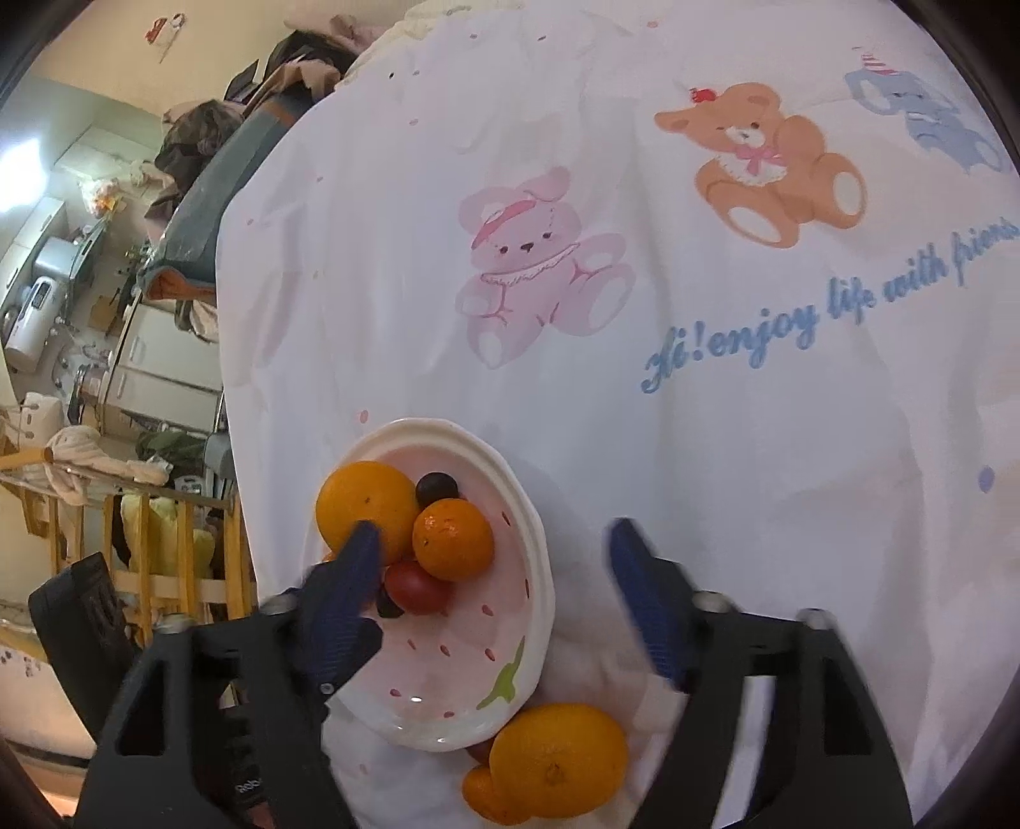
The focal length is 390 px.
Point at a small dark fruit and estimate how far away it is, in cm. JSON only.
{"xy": [433, 488], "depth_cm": 21.2}
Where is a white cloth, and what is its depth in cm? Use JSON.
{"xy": [813, 416], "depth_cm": 11.8}
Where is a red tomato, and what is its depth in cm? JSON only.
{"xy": [422, 594], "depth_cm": 19.4}
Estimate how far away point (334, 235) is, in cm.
35.8
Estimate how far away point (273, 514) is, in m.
0.281
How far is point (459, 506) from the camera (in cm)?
19.4
